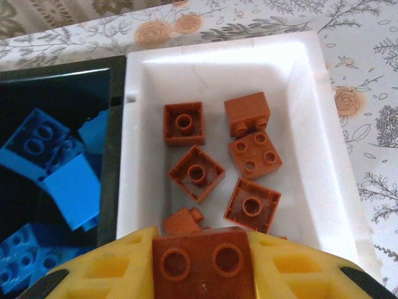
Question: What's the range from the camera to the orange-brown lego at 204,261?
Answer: It's 7.3 cm away.

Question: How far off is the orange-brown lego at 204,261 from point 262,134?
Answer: My estimate is 12.9 cm.

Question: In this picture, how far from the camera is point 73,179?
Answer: That's 15.3 cm.

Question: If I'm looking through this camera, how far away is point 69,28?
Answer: 28.4 cm, roughly.

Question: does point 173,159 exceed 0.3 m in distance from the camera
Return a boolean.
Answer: False

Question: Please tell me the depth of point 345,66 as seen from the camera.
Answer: 22.3 cm.

